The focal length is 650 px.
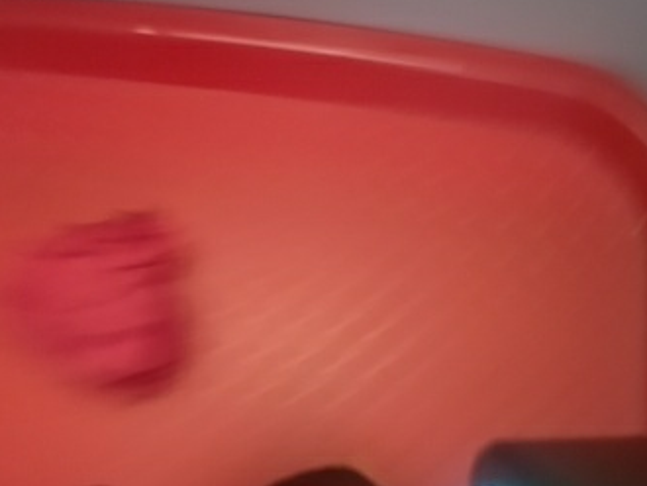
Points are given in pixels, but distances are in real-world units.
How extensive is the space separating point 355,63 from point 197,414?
0.111m

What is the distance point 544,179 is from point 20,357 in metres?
0.161

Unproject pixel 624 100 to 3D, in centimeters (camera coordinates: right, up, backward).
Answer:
(8.9, 4.2, -19.5)

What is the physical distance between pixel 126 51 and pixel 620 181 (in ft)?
0.505

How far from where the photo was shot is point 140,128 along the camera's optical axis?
19.3 cm

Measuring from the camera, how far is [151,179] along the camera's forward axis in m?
0.190

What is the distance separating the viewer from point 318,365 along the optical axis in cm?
18.1

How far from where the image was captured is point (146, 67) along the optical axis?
7.71 inches

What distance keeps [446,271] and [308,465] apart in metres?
0.068

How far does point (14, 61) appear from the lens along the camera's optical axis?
0.636 feet

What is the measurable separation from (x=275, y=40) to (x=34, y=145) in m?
0.077

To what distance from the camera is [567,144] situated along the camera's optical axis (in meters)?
0.201

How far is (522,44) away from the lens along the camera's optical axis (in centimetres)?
19.4

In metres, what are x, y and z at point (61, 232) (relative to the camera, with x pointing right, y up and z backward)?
(-0.075, 0.003, -0.184)

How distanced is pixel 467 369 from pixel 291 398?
5.1 cm

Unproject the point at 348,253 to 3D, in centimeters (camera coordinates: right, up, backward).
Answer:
(0.7, -0.3, -18.9)

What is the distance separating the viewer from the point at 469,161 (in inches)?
7.77

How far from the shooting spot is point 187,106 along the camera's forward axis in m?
0.195
